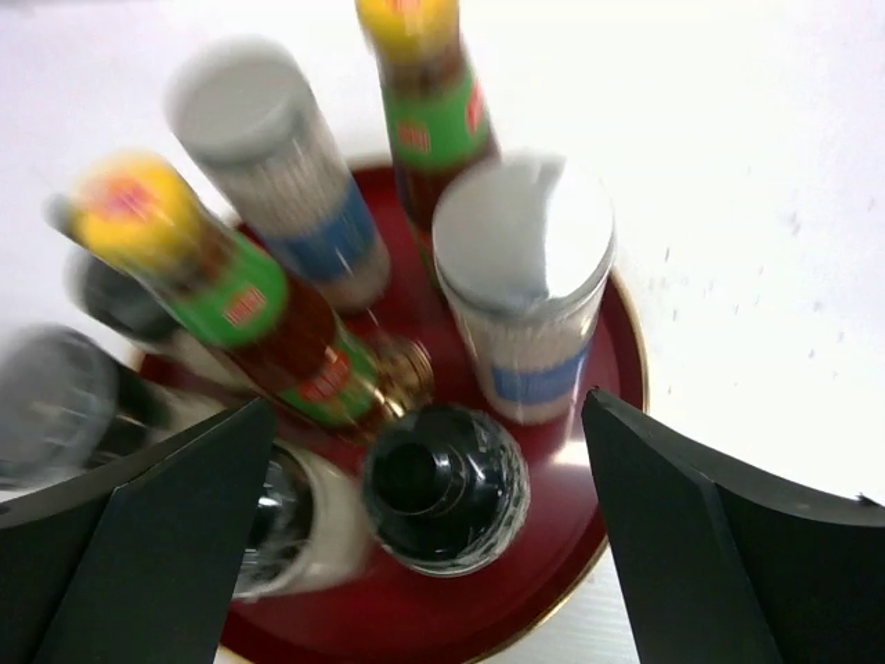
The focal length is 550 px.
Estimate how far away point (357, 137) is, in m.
0.404
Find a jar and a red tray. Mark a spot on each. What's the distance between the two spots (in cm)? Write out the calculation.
Jar: pixel (523, 284), depth ≈ 16.7 cm
Red tray: pixel (394, 616), depth ≈ 27.5 cm
Offset in the image plane ≈ 16.6 cm
Depth offset = 27.5 - 16.7 = 10.8 cm
Distance = sqrt(offset in the image plane^2 + depth offset^2) = sqrt(16.6^2 + 10.8^2) = 19.8 cm
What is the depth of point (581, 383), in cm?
30.0
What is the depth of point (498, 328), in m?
0.181
